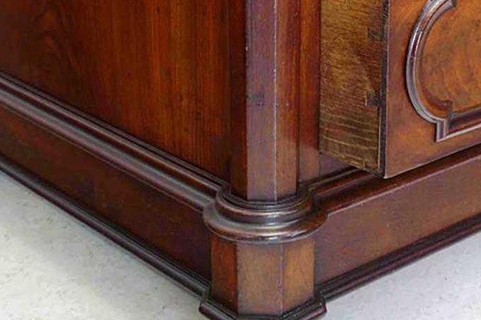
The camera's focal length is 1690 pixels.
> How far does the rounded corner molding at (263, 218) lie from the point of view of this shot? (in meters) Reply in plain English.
The distance between the lens and the rounded corner molding at (263, 218) is 1.38 m.
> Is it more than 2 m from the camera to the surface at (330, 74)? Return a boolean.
false
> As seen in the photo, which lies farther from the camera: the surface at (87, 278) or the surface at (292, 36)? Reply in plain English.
Checking the surface at (87, 278) against the surface at (292, 36), the farther from the camera turns out to be the surface at (87, 278).
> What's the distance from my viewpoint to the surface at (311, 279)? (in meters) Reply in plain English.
The z-distance from the camera to the surface at (311, 279) is 1.41 m.
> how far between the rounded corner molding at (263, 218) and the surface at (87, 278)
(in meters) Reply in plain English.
distance from the rounded corner molding at (263, 218) to the surface at (87, 278) is roughly 0.31 m
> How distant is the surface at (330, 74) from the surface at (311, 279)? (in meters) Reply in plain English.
Taking depth into account, the surface at (311, 279) and the surface at (330, 74) are 0.18 m apart.
